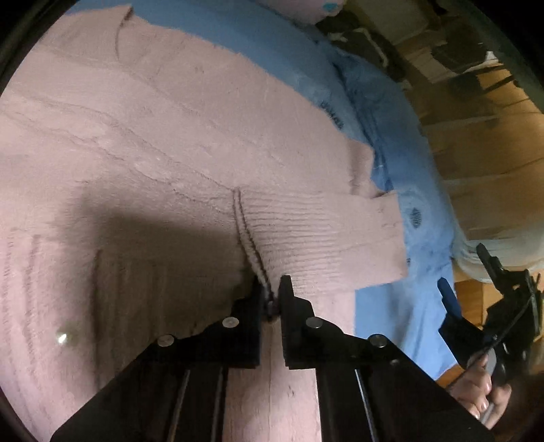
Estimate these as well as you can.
Input: Report the depth value at the spot at <314, 238>.
Output: approx. 16.6 cm
Input: Give me the range from the camera to the spot at <126, 178>.
Output: approx. 9.7 cm
Input: What's the straight distance from the spot at <302, 326> over to the spot at <314, 238>?
Output: approx. 9.4 cm
